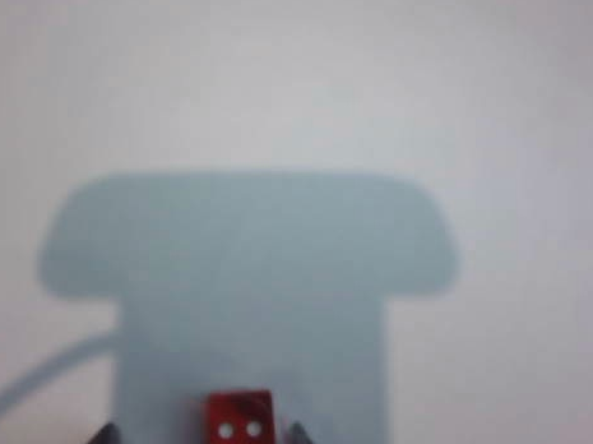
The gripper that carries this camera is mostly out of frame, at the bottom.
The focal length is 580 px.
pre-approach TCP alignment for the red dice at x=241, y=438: 0.6 cm right; 0.7 cm down
